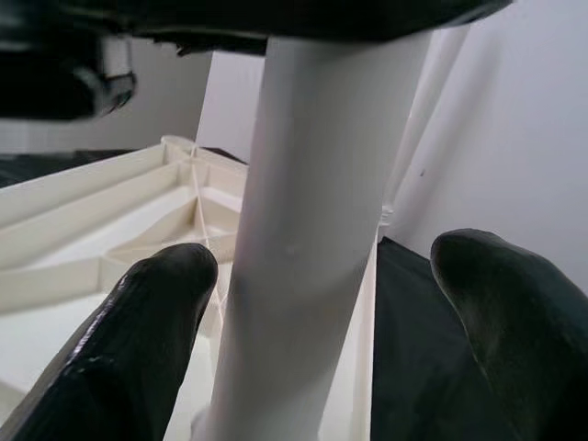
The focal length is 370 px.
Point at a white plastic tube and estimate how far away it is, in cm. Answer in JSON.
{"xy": [335, 101], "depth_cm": 7.4}
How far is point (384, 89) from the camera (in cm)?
7.4
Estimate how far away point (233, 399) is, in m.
0.099
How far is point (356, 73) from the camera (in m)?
0.071
